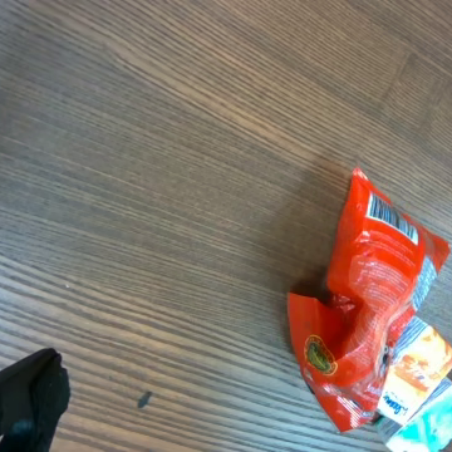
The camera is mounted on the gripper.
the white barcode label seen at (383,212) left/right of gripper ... Right
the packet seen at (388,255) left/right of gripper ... Right
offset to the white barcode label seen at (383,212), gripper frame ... 0.069 m to the right; 0.030 m down; 0.158 m forward
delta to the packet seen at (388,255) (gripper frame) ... 0.070 m to the right; 0.050 m down; 0.140 m forward
